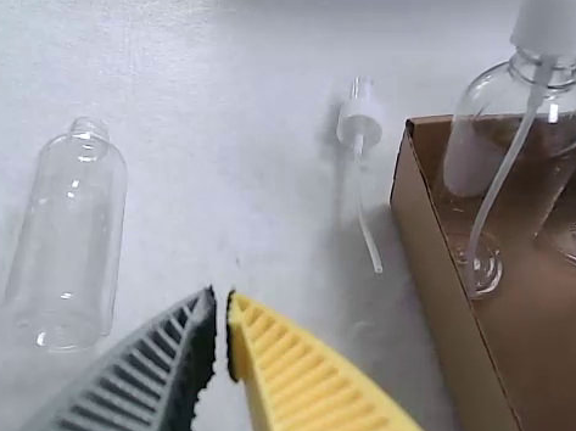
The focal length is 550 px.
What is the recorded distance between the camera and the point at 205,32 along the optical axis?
0.368 meters

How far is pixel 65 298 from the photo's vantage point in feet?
0.764

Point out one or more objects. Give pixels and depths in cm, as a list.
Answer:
- uncapped bottle (74, 230): 25.6 cm

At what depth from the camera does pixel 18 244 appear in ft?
0.828

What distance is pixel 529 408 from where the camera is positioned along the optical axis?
0.677ft

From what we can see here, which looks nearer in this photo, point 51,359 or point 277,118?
point 51,359

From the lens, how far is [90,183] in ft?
0.903

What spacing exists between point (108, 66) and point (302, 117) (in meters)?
0.133

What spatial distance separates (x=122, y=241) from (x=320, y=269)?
93mm

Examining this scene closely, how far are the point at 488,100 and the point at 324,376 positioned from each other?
0.368 ft

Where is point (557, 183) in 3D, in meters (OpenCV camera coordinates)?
(0.089, -0.011, 0.187)

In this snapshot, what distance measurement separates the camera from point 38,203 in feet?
0.872

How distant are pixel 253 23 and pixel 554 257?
24.1 centimetres

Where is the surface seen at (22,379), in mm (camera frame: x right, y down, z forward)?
(-102, 63, 210)

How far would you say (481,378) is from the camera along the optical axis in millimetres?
170

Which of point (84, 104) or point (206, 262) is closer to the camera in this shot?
point (206, 262)

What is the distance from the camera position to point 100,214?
26.2 centimetres
